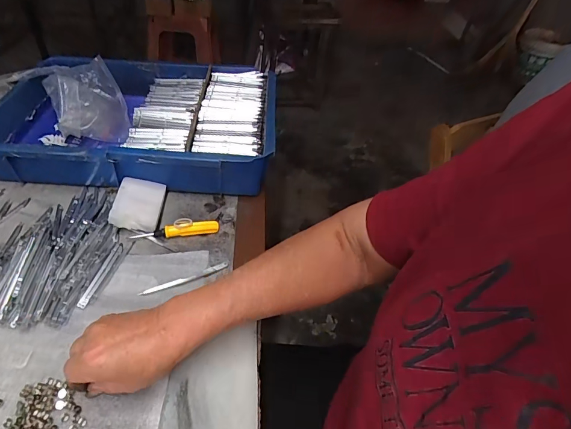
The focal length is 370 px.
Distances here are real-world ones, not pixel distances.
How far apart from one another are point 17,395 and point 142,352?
0.140 meters

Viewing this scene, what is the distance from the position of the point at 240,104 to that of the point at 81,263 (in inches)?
12.78

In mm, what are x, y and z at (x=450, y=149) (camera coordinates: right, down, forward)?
(371, -152, 913)

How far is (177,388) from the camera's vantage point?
0.330 meters

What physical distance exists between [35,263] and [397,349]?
372 mm

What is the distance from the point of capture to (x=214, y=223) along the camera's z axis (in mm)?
469

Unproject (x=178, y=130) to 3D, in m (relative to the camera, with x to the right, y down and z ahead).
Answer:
(-0.164, -0.126, 0.534)

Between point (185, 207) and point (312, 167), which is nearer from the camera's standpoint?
point (185, 207)

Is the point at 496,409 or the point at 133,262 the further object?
the point at 133,262

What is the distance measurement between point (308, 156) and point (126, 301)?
1.238 meters

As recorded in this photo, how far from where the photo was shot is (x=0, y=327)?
33.9 centimetres

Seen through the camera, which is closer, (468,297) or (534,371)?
(534,371)

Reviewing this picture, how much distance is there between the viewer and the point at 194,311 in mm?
309

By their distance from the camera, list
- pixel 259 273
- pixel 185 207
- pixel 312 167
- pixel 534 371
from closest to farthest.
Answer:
pixel 534 371 → pixel 259 273 → pixel 185 207 → pixel 312 167

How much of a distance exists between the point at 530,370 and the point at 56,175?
0.537 meters

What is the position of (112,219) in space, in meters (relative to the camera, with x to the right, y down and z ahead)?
(-0.219, 0.006, 0.436)

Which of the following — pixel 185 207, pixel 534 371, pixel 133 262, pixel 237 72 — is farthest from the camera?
pixel 237 72

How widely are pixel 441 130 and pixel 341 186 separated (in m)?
0.657

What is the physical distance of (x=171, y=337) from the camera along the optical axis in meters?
0.295

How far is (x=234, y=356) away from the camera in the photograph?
1.180 feet

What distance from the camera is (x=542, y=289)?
0.644 feet

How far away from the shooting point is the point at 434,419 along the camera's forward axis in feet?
0.738

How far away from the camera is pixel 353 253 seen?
349 mm
